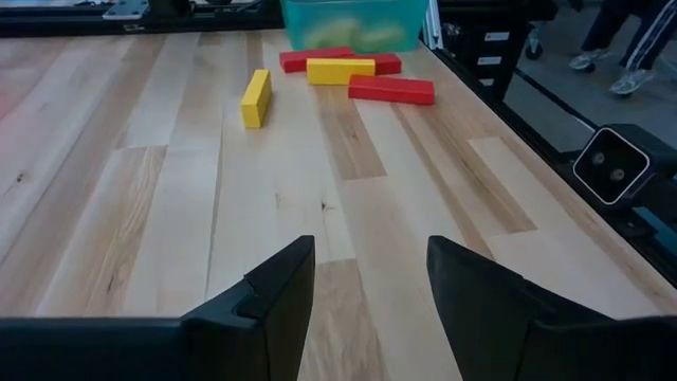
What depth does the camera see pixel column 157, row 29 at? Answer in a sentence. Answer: The range from the camera to pixel column 157, row 29 is 49.0 cm.
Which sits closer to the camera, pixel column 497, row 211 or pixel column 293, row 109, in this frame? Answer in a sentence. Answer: Of pixel column 497, row 211 and pixel column 293, row 109, nearest the camera position is pixel column 497, row 211.
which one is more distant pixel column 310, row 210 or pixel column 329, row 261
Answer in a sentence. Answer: Comparing pixel column 310, row 210 with pixel column 329, row 261, the object at greater depth is pixel column 310, row 210.
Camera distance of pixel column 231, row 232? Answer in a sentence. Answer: From the look of it, pixel column 231, row 232 is 22.6 cm from the camera.
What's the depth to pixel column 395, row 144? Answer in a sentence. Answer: Seen from the camera, pixel column 395, row 144 lies at a depth of 30.6 cm.
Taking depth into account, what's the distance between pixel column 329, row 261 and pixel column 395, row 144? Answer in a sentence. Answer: The actual distance between pixel column 329, row 261 and pixel column 395, row 144 is close to 13.9 cm.
